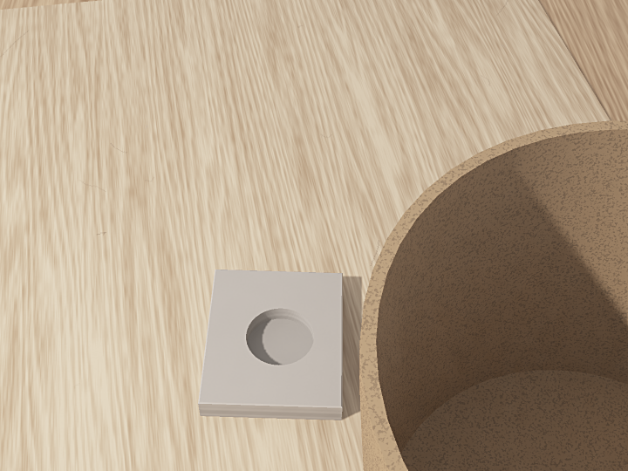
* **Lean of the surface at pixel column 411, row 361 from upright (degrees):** 5
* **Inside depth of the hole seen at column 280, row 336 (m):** 0.007
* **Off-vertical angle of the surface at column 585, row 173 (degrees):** 3
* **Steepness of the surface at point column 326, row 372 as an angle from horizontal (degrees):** 0
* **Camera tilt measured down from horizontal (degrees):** 49
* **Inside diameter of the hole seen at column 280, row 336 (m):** 0.026
